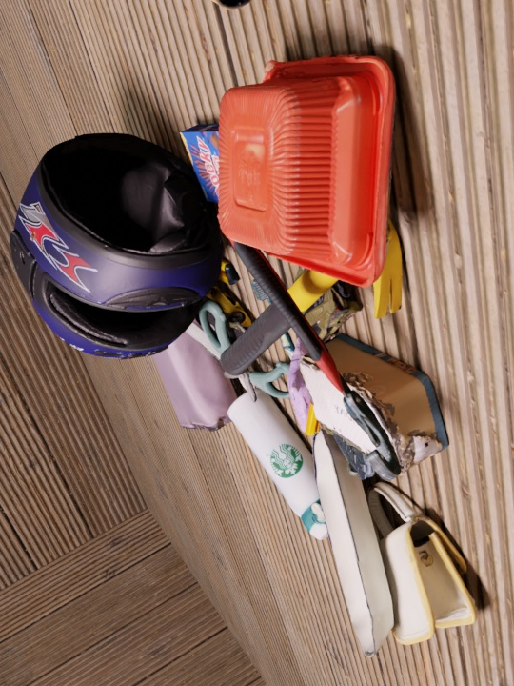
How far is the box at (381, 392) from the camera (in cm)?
85.4
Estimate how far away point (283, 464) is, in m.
1.157
